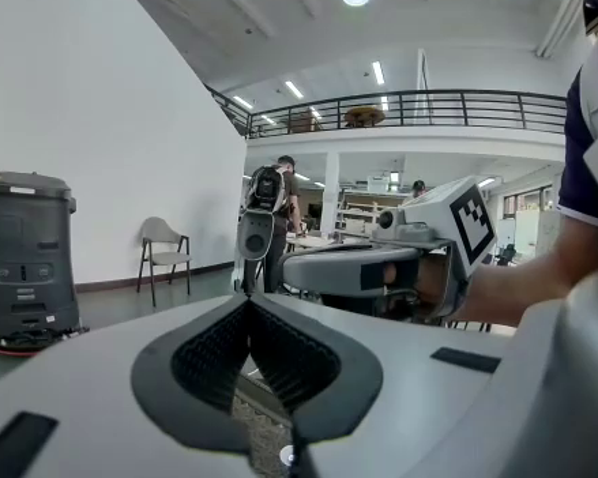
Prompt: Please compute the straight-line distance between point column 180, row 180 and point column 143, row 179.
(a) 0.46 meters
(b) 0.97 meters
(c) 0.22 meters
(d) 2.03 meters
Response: a

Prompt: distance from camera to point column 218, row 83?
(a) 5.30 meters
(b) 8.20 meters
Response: a

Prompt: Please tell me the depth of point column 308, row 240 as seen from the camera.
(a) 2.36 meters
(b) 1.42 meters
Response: a

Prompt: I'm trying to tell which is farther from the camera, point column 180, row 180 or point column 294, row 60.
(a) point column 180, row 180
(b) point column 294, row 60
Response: b

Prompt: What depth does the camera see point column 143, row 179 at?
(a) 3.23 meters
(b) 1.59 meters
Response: b

